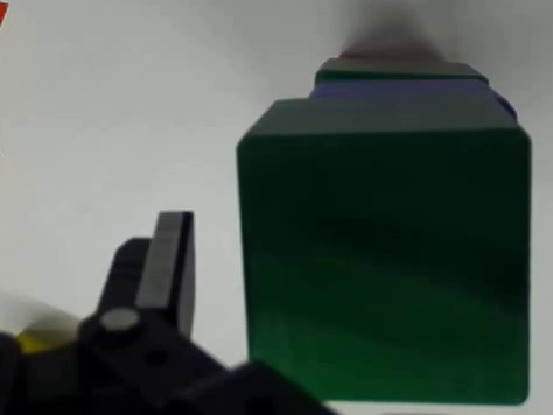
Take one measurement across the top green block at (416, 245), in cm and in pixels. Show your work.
True span ≈ 4.8 cm
Opposite edges: (243, 245), (527, 245)
Span in pixels = 527 - 243 = 284 px
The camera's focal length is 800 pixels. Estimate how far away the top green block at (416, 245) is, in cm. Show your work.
Distance from the camera = focal length * true span / span in pixels = 800 * 4.8 / 284 = 13.5 cm
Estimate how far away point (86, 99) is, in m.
0.35
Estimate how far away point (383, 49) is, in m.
0.33
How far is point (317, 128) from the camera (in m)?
0.14
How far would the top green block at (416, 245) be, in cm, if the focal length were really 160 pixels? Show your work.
Distance from the camera = focal length * true span / span in pixels = 160 * 4.8 / 284 = 2.7 cm
